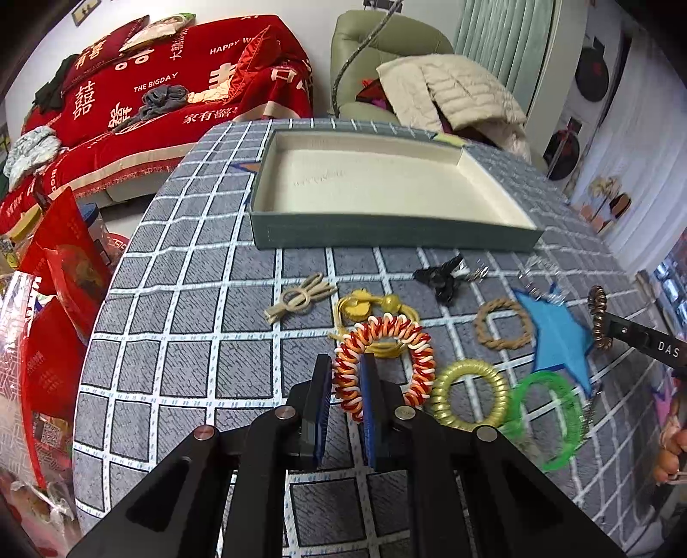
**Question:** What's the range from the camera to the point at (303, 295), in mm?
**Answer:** 177 mm

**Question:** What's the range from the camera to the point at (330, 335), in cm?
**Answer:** 16.2 cm

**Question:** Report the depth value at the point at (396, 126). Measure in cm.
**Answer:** 45.9 cm

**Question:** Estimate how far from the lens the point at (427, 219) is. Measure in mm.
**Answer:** 198 mm

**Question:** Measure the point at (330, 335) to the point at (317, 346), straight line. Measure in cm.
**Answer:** 1.0 cm

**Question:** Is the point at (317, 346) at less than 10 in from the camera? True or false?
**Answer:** True

